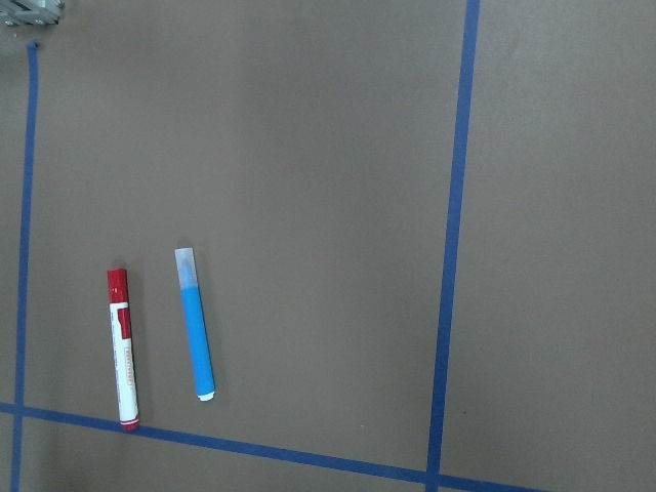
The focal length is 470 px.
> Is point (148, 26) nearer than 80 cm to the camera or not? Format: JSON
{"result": true}
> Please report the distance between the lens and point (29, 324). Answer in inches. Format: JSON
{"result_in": 18.0}
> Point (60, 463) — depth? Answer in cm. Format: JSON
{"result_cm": 45.1}
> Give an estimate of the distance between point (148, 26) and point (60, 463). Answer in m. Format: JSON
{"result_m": 0.420}
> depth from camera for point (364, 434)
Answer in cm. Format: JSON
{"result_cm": 39.3}
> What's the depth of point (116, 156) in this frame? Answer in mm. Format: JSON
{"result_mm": 437}
